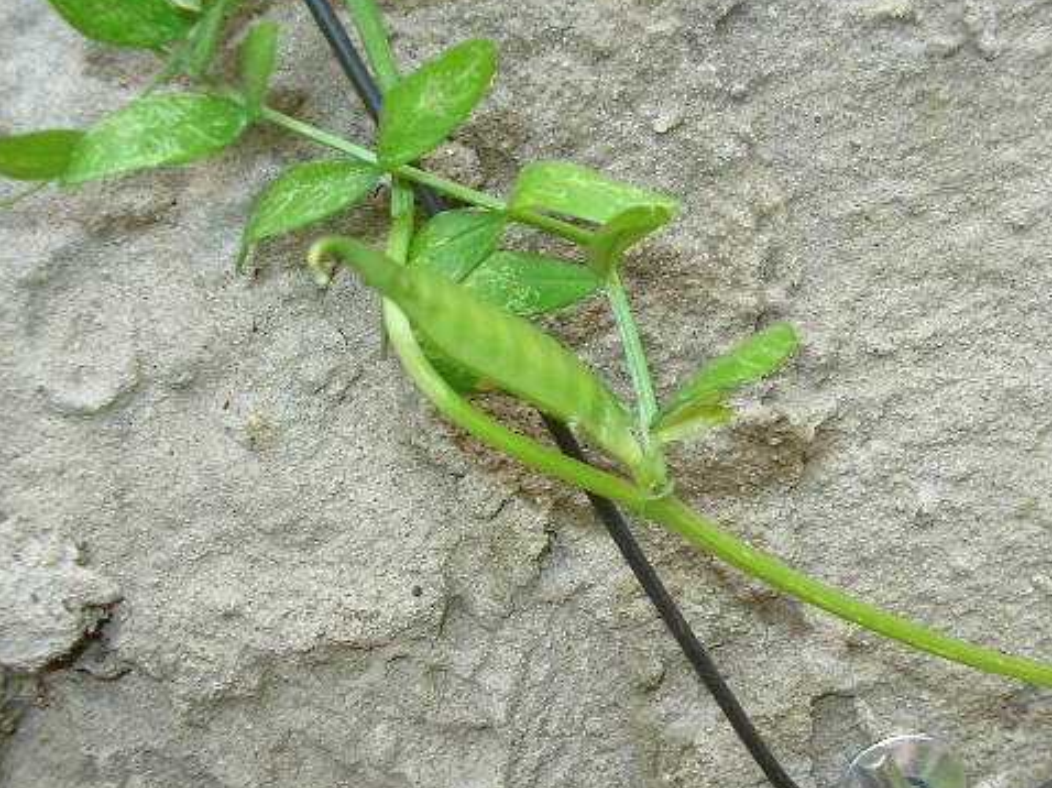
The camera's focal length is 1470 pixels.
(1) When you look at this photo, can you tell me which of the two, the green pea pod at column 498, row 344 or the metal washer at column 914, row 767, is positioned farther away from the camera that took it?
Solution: the metal washer
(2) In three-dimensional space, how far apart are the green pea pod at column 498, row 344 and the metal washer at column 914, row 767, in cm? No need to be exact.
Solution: approx. 9 centimetres
